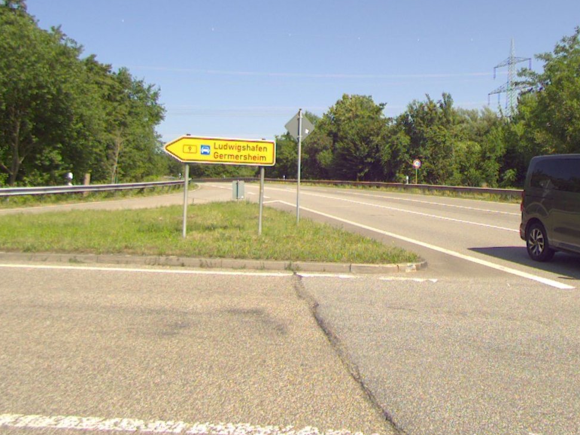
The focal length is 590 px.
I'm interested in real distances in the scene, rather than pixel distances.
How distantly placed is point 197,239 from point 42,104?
77.8 feet

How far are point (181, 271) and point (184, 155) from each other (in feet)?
13.1

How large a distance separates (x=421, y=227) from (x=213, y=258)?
781 centimetres

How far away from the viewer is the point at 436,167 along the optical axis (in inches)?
1859

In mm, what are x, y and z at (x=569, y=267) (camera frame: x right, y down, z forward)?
(4577, 785, 9313)

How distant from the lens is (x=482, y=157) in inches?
1626

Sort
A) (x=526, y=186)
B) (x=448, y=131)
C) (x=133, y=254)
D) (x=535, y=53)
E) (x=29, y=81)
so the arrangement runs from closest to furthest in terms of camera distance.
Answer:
(x=133, y=254) < (x=526, y=186) < (x=29, y=81) < (x=535, y=53) < (x=448, y=131)

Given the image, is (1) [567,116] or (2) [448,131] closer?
(1) [567,116]

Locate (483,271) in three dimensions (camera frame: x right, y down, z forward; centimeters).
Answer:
(293, 79, 874)

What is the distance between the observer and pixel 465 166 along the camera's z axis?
50.4 m

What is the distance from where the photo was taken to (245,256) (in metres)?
9.32

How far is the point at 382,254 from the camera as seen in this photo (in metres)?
9.47

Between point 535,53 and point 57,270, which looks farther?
point 535,53

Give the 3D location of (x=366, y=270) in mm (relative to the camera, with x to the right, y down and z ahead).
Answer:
(1143, 745, 8647)

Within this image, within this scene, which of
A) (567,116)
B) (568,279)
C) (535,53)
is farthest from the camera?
(535,53)

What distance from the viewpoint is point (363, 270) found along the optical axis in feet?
28.5

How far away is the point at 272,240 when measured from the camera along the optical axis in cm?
1079

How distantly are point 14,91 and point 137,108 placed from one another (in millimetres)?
46216

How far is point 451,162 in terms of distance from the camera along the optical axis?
46449 mm

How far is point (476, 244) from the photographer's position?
39.5ft

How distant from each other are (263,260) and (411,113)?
4799 cm

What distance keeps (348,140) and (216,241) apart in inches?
2294

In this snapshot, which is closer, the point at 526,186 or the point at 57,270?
the point at 57,270
